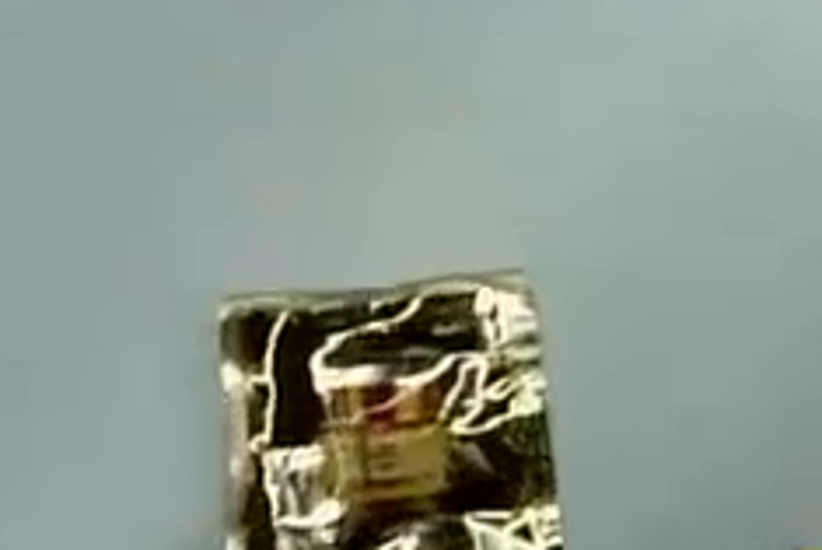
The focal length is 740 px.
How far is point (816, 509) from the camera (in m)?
0.129
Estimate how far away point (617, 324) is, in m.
0.147
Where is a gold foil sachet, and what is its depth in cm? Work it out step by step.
Pixel: (390, 446)
Edge pixels: (228, 460), (552, 427)
Apparent size = sqrt((552 - 228)^2 + (460 - 427)^2) = 326 px
Actual size ≈ 6.3 cm
Depth = focal length * actual size / apparent size = 740 * 6.3 / 326 = 14.3 cm
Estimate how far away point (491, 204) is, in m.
0.159
